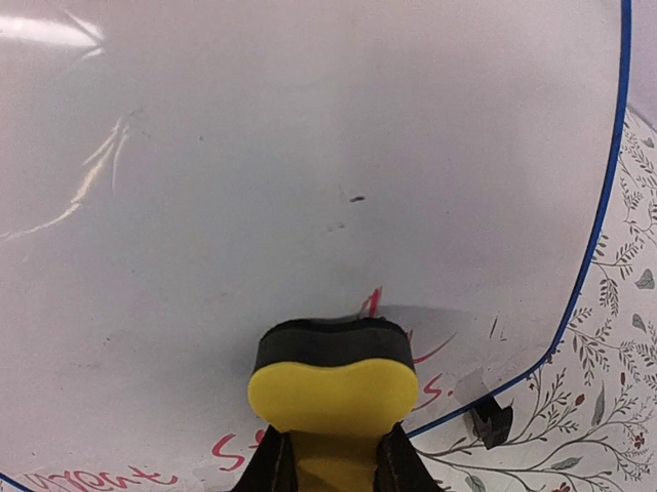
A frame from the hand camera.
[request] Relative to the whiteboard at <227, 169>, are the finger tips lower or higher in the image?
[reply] The finger tips are lower in the image.
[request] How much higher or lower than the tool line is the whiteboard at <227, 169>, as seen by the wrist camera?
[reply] Looks like 7.4 centimeters up.
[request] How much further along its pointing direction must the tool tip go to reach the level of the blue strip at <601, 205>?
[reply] 3.8 centimeters forward.
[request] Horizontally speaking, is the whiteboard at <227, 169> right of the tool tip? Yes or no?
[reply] No.
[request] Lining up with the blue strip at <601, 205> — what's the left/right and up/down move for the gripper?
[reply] Needs 10.0 centimeters to the right and 5.6 centimeters up to point at the blue strip at <601, 205>.
